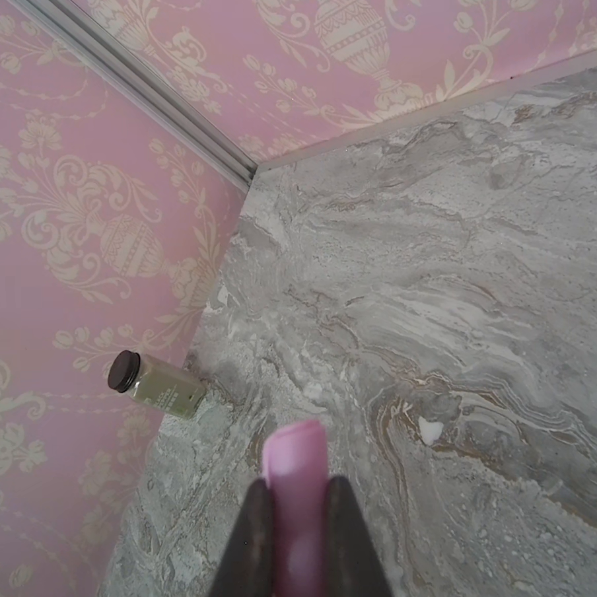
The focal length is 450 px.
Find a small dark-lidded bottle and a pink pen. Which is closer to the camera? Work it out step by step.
Small dark-lidded bottle: at (148, 380), depth ≈ 49.9 cm
Pink pen: at (293, 456), depth ≈ 9.2 cm
Compare the depths: 9.2 < 49.9
Closer: pink pen
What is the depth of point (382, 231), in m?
0.476
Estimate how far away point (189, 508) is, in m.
0.478
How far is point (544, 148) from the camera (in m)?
0.390
